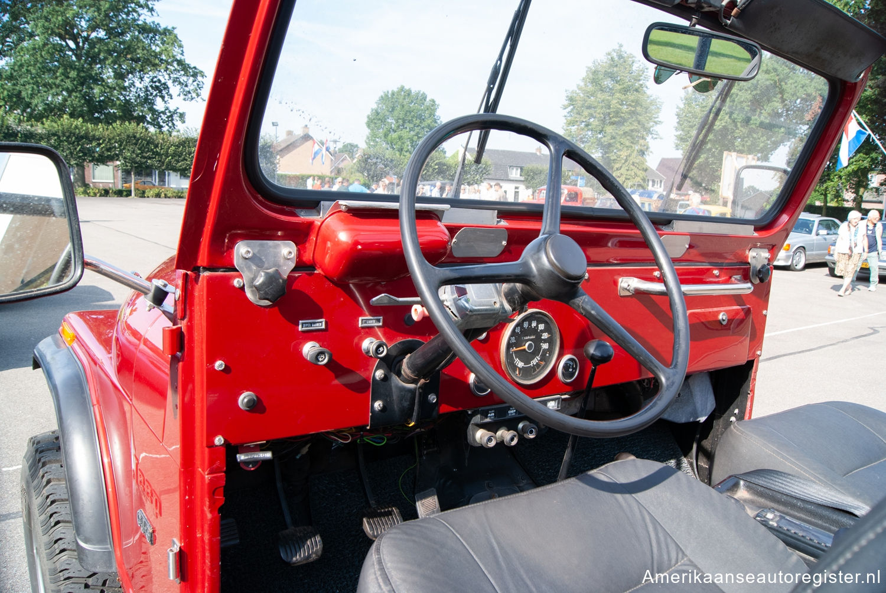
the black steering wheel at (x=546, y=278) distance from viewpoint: 0.935 m
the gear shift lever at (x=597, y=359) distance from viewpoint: 1.210 m
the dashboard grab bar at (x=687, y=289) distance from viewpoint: 1.384 m
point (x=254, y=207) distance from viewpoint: 0.980 m
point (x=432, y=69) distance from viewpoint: 1.090 m
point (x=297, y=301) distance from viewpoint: 1.034 m
